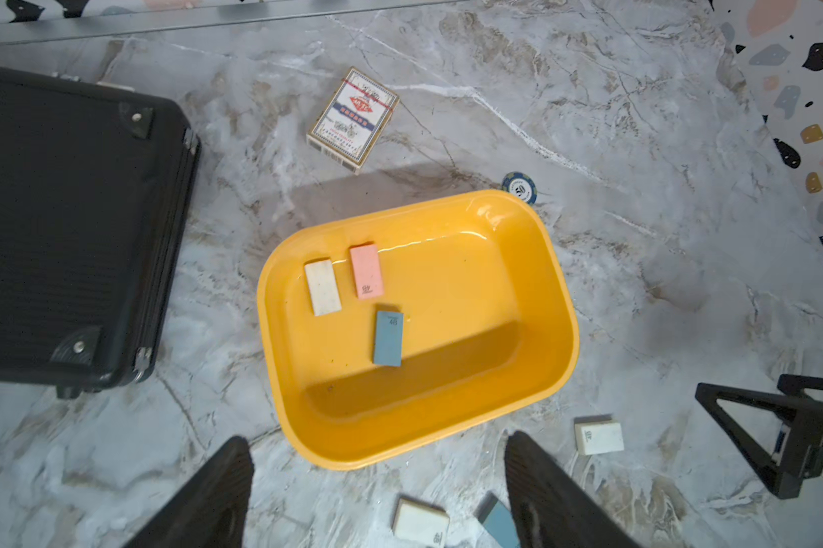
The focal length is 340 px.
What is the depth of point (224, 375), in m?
0.286
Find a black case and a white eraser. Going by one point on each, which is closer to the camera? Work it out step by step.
Black case: at (48, 170), depth ≈ 23.7 cm
White eraser: at (597, 436), depth ≈ 32.0 cm
Compare the depths: 23.7 < 32.0
Closer to the camera: black case
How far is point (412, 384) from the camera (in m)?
0.305
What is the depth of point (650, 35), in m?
0.447
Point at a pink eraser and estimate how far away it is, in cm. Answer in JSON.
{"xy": [366, 266], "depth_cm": 30.6}
